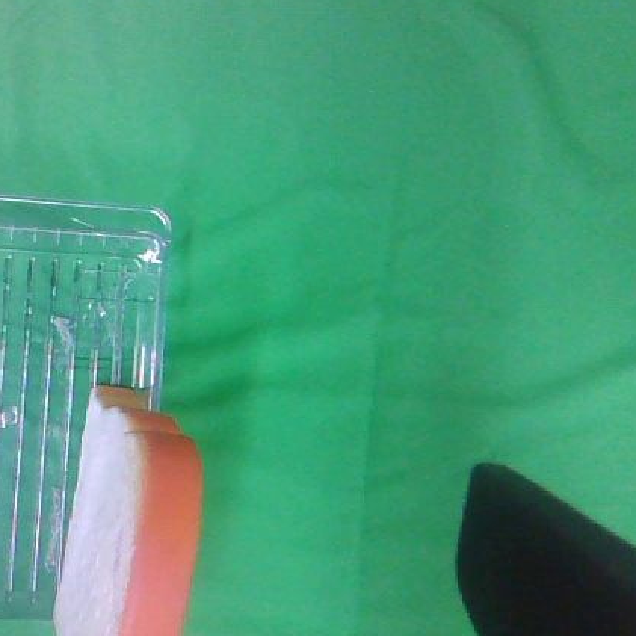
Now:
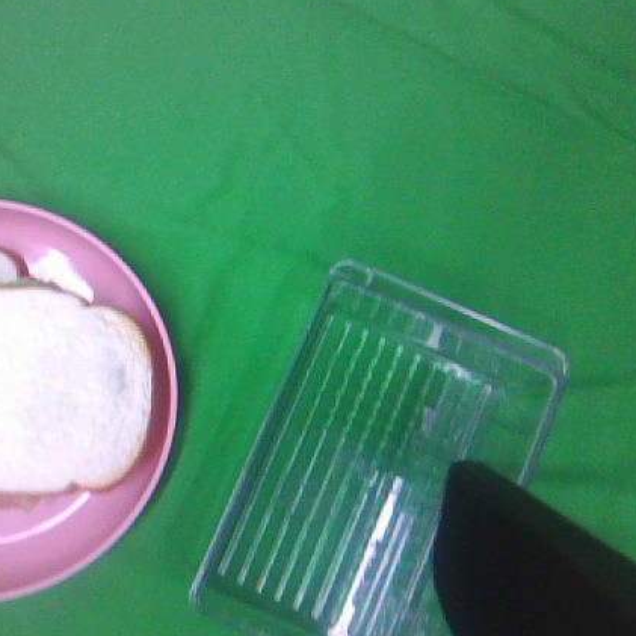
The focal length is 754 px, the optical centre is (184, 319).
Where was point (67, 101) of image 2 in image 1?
out of view
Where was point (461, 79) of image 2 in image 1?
out of view
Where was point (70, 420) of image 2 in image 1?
out of view
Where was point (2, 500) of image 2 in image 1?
out of view
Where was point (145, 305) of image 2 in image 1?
out of view
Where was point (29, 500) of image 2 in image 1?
out of view
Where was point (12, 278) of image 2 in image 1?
out of view
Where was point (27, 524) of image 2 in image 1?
out of view
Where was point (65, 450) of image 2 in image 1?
out of view
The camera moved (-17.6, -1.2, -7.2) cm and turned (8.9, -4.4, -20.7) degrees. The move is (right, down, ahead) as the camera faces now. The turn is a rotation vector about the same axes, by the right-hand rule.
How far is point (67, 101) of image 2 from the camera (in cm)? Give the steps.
In image 1: out of view, so can't triangulate
Estimated depth ≈ 42.9 cm
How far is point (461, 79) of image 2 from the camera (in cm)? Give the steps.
In image 1: out of view, so can't triangulate
Estimated depth ≈ 44.5 cm
